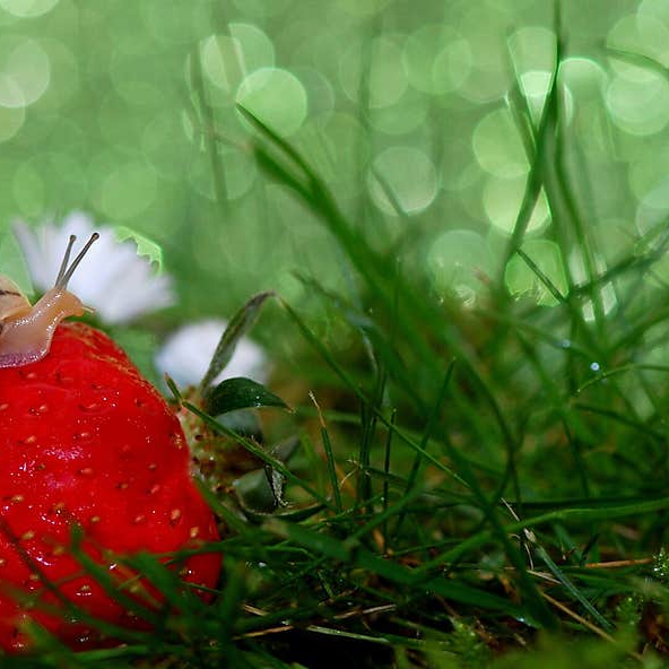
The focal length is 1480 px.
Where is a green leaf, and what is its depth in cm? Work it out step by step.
Pixel: (234, 336)
Endpoints: (201, 390), (268, 290)
Apparent span = √((268 − 201)² + (390 − 290)²) = 120 px
True span ≈ 1.1 cm
Depth = focal length × true span / apparent span = 1480 × 1.1 / 120 = 13.6 cm
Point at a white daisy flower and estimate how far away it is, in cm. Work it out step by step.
Pixel: (100, 271)
Endpoints: (11, 226), (172, 304)
Apparent span = √((172 − 11)² + (304 − 226)²) = 179 px
True span ≈ 2.0 cm
Depth = focal length × true span / apparent span = 1480 × 2.0 / 179 = 16.5 cm
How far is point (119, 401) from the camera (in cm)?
12.5
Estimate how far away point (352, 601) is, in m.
0.12
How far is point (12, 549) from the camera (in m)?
0.12
